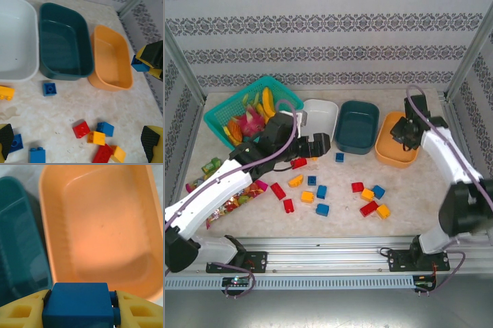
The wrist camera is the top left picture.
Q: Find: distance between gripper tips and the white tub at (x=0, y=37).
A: Around 375 millimeters.
